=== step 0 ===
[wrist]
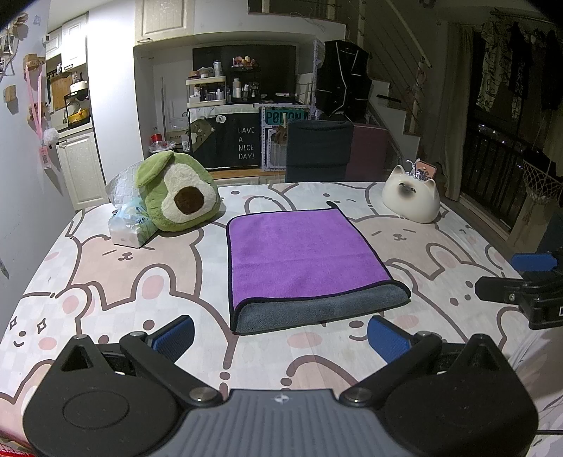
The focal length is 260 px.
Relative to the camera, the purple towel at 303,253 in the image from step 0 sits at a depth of 0.508 m.
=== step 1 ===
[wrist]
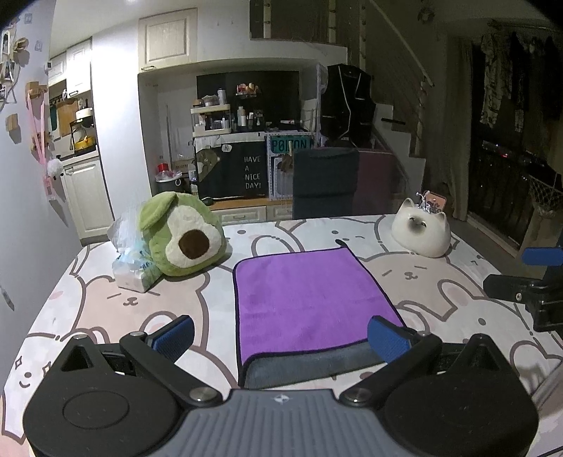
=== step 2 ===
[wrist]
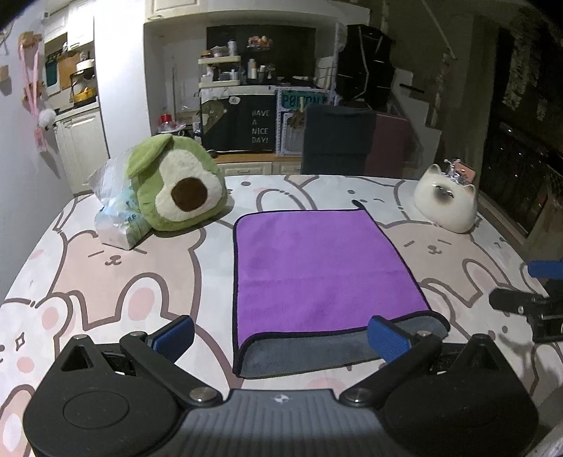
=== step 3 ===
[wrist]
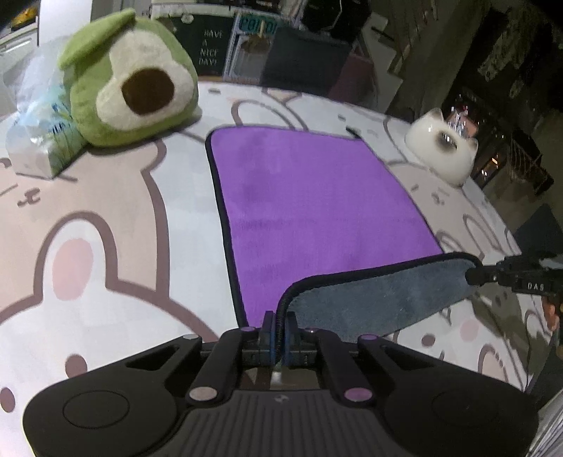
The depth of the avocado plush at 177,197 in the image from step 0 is 0.521 m.
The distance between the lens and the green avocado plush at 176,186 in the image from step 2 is 0.427 m.
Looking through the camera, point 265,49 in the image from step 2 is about 1.535 m away.
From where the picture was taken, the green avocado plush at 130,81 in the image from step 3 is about 0.208 m away.
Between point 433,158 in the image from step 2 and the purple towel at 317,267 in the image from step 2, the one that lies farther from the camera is point 433,158 in the image from step 2.
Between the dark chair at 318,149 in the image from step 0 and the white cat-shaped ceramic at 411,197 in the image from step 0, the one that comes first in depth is the white cat-shaped ceramic.
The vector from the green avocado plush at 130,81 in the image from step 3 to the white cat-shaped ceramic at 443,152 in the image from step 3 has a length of 0.557 m.
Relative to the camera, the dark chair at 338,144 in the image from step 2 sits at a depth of 1.212 m.
